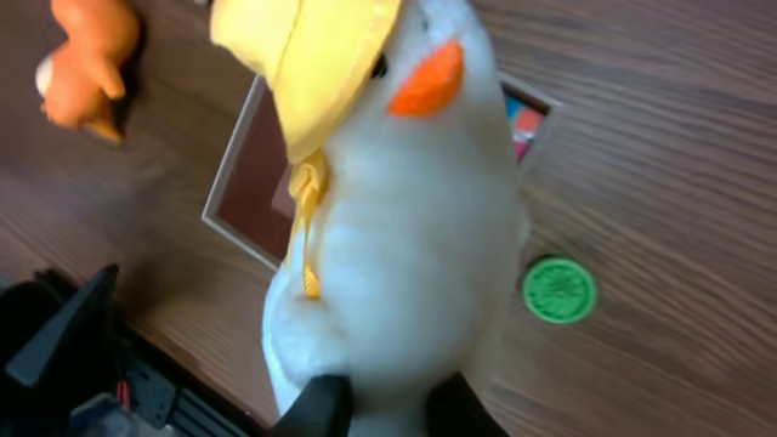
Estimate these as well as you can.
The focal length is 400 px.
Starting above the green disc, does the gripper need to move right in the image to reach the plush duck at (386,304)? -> no
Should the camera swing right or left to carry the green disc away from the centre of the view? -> left
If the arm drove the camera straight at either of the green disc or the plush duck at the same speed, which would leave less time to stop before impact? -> the plush duck
